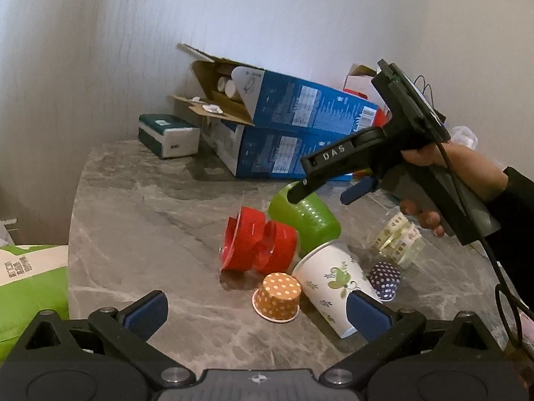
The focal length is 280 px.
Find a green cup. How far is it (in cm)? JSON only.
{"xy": [317, 226], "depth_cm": 32.6}
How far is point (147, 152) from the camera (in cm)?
53.0
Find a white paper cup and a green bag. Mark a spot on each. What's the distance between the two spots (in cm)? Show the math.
White paper cup: at (327, 273), depth: about 24.5 cm
Green bag: at (34, 273), depth: about 29.2 cm
Gap across the image: about 37.6 cm
Depth gap = 29.2 - 24.5 = 4.7 cm
Total distance = sqrt(gap across the image^2 + depth gap^2) = sqrt(37.6^2 + 4.7^2) = 37.9 cm
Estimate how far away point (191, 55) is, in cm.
54.3
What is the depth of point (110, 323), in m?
0.081
